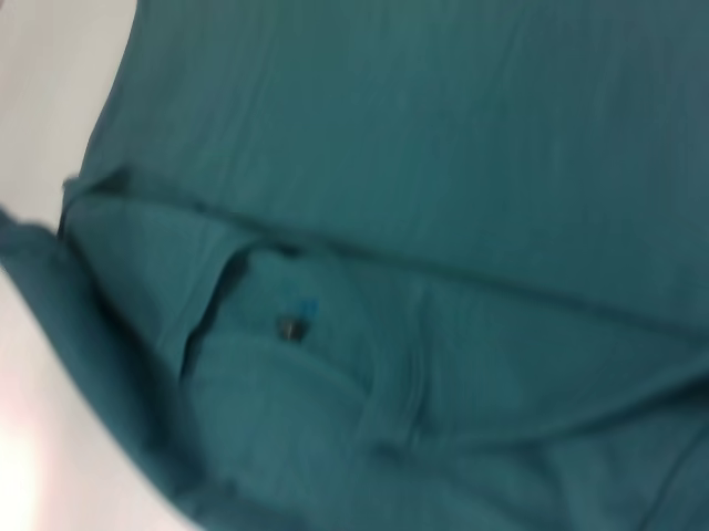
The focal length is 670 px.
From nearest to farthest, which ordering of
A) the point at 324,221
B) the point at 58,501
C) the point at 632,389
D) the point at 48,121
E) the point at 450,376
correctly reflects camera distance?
the point at 632,389 → the point at 450,376 → the point at 324,221 → the point at 58,501 → the point at 48,121

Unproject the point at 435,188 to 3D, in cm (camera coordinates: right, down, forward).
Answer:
(4.1, -4.4, 37.0)

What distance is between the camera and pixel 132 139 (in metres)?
0.549

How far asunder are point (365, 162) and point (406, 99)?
0.044 meters

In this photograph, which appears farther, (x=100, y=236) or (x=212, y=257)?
(x=100, y=236)

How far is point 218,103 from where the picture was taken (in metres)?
0.507

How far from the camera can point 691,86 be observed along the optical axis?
0.303 metres

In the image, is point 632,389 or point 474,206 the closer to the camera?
point 632,389

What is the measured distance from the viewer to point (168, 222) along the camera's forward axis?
1.624 ft

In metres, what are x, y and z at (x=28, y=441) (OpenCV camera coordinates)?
(-0.257, 0.134, 0.523)

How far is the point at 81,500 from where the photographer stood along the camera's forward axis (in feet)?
1.529

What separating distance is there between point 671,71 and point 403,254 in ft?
0.512

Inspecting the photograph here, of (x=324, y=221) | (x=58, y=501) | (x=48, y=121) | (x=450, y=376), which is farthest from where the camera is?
(x=48, y=121)

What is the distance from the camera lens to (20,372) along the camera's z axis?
1.834 ft

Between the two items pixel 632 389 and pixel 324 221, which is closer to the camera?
pixel 632 389

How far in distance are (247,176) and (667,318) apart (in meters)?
0.288

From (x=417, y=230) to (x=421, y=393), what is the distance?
9.0 centimetres

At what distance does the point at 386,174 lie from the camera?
394 millimetres

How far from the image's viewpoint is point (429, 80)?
0.395m

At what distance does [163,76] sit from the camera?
1.816ft

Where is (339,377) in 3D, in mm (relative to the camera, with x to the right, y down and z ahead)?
(-12, 60, 367)

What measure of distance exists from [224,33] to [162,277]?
200mm

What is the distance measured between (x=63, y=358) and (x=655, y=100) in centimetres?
42.0
